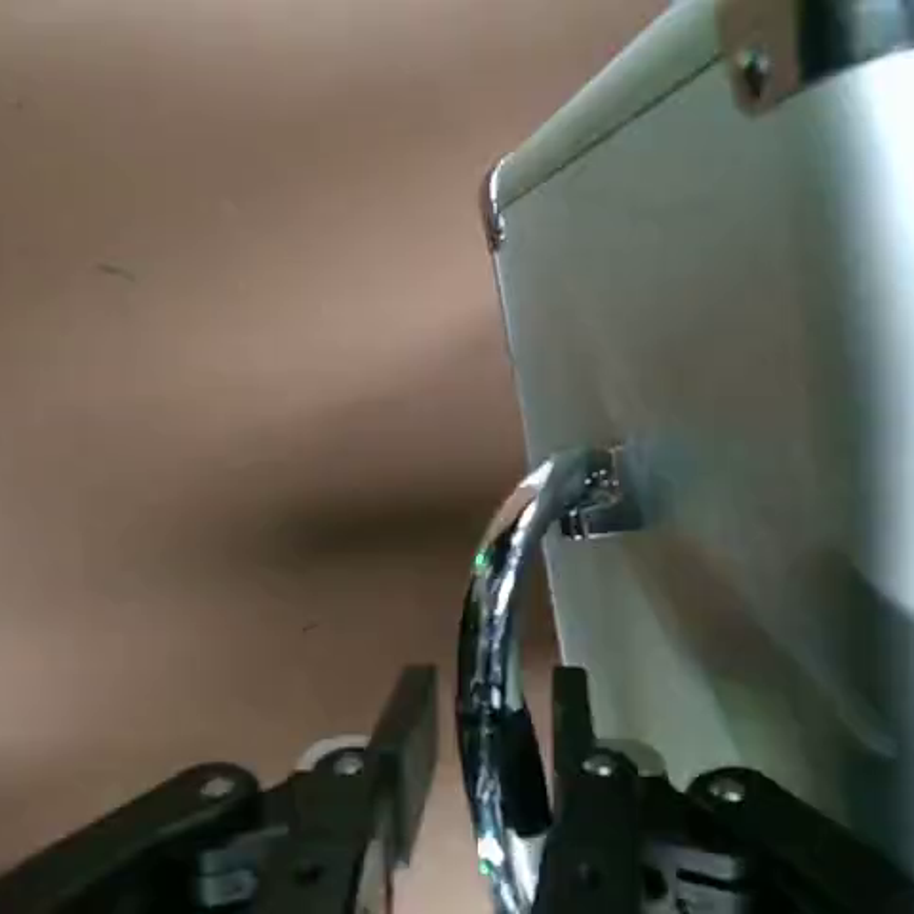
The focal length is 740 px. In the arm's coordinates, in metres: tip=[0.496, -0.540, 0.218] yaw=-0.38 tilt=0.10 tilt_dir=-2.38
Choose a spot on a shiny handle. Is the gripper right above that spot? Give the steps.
Shiny handle: at (486, 650)
Going straight down, the gripper lands at: (495, 707)
Gap right in the picture ≈ 0.000 m
Gap up in the picture ≈ 0.017 m
Picture right, in the arm's axes = (cos(yaw), sin(yaw)) = (cos(-0.38), sin(-0.38)) = (0.929, -0.371)
Picture up, in the arm's axes = (-sin(yaw), cos(yaw)) = (0.371, 0.929)
Move = gap right * picture right + gap up * picture up = 0.000 * (0.929, -0.371) + 0.017 * (0.371, 0.929) = (0.006, 0.016) m
Target = tip + move = (0.496, -0.540) + (0.006, 0.016) = (0.502, -0.524) m
Length of the move = sqrt(0.006^2 + 0.016^2) = 0.017 m
Lined up (within 0.02 m)? 0.017 < 0.02, so yes
